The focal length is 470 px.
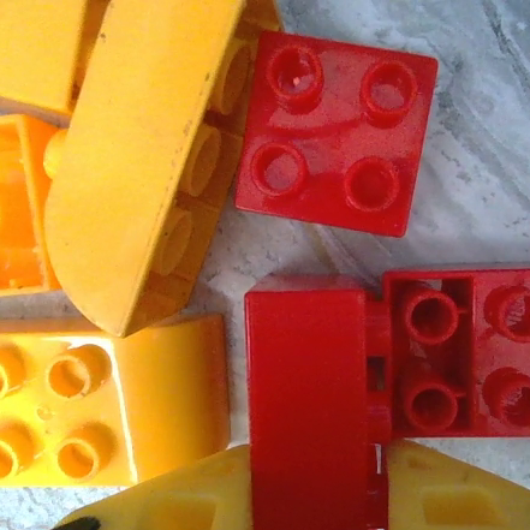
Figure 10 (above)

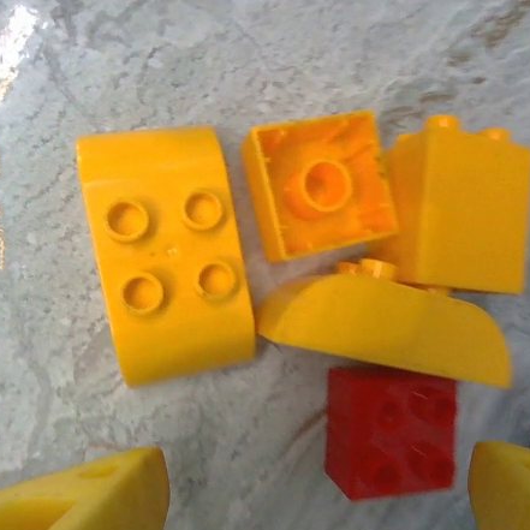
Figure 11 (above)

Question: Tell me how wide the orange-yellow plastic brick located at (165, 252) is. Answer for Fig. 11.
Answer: ~0.031 metres.

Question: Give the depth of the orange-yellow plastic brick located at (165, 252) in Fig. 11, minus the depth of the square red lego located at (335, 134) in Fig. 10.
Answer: 0.023 metres.

